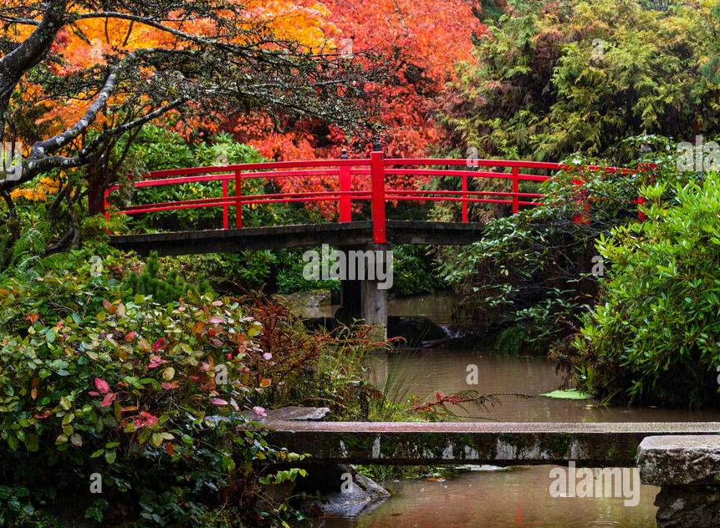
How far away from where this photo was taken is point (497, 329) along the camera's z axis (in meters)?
18.5

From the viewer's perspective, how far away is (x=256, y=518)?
684 centimetres

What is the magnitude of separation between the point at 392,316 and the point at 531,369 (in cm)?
490

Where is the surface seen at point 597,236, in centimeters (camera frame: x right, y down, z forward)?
(292, -33, 1461)

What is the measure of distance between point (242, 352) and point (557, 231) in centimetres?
879

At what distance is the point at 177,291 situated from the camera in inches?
311

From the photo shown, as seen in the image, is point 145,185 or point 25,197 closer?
point 25,197

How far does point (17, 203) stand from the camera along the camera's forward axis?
547 inches

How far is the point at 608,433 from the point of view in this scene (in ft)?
21.5

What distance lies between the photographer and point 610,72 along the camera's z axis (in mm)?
19320

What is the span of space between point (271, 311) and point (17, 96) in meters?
4.43

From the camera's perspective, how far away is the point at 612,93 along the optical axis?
19309 mm

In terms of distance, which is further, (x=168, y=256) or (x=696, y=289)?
(x=168, y=256)

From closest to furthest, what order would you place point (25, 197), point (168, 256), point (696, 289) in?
point (696, 289) → point (25, 197) → point (168, 256)

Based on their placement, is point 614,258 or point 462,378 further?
point 462,378

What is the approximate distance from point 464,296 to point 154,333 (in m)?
13.8

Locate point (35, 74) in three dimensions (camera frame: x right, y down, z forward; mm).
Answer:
(-2713, -1582, 9933)

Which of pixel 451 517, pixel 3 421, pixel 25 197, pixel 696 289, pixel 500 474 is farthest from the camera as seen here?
pixel 25 197

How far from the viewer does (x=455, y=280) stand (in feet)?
54.7

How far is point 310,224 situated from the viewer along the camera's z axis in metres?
17.4

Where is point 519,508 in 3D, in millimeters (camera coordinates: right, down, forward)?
(1009, 1545, 7441)

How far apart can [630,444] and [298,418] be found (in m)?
2.06

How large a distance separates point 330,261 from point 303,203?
295cm
